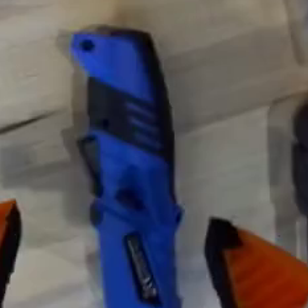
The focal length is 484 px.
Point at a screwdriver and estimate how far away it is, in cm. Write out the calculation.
Location: (127, 209)
Endpoints: (90, 208), (175, 200)
Apparent size = sqrt((175 - 90)^2 + (208 - 200)^2) = 85 px
Actual size ≈ 5.0 cm
Distance = focal length * actual size / apparent size = 484 * 5.0 / 85 = 28.5 cm
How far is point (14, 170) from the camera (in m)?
0.30
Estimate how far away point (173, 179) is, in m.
0.28
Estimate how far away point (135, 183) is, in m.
0.27
